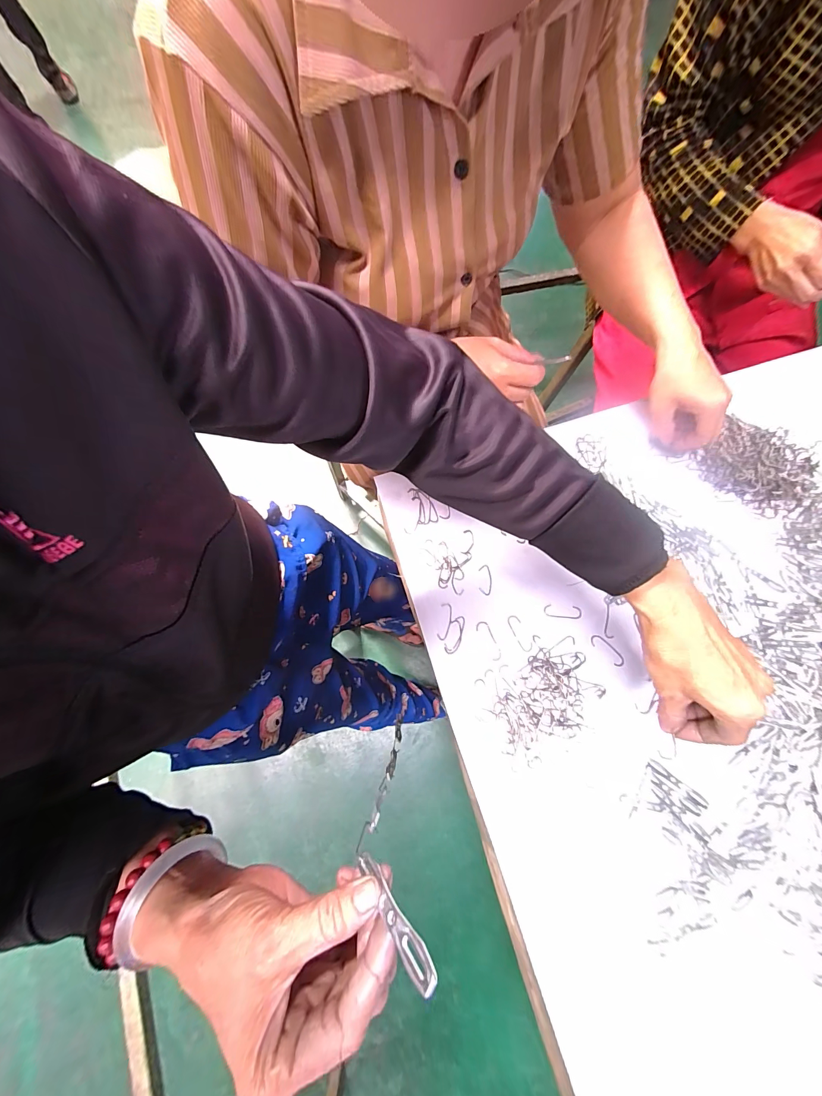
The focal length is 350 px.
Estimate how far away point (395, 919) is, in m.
0.165
